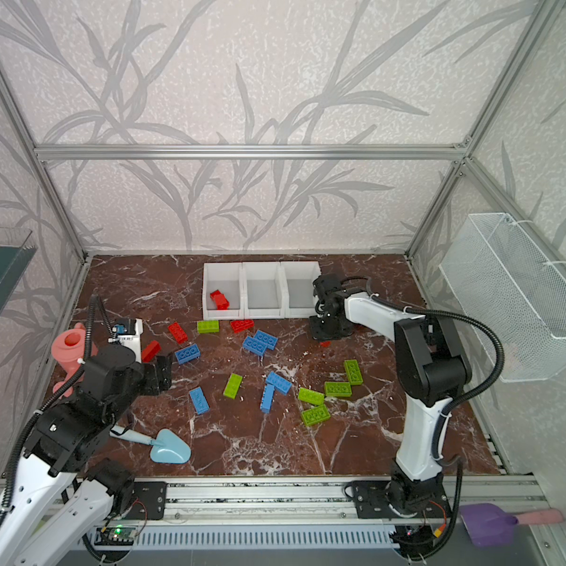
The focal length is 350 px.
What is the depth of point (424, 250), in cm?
121.4
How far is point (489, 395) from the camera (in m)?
0.913
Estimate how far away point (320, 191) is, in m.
1.089
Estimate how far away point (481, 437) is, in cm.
84.2
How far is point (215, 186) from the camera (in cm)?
106.8
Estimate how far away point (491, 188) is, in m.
0.864
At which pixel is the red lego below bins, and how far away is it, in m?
(239, 326), 1.021 m
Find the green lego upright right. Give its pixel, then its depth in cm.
(355, 378), 91.6 cm
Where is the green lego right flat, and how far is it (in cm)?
(332, 387), 89.6 cm
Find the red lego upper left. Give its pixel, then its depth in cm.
(180, 336), 99.8 cm
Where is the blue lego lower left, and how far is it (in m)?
(197, 397), 0.898 m
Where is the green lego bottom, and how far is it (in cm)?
(310, 417), 85.3 cm
